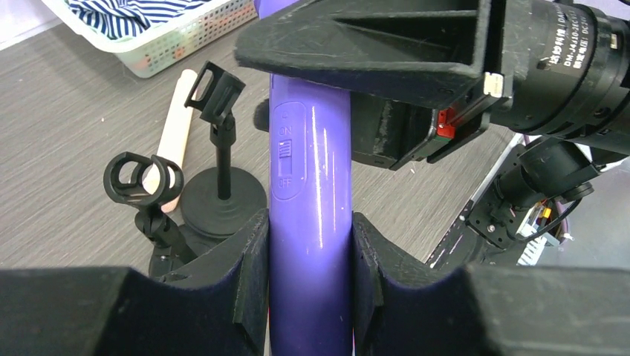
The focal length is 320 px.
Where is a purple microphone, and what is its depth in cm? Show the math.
Pixel: (309, 107)
Edges: (270, 215), (351, 215)
Apparent size = 351 − 270 = 81 px
True size ≈ 3.1 cm
Distance = focal length × true size ÷ apparent size = 320 × 3.1 ÷ 81 = 12.2 cm
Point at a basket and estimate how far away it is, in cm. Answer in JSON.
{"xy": [151, 51], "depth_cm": 46.1}
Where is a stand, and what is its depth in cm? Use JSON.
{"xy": [223, 196], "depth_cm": 41.2}
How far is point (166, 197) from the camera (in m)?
0.231
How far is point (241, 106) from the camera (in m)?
0.519
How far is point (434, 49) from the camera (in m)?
0.112
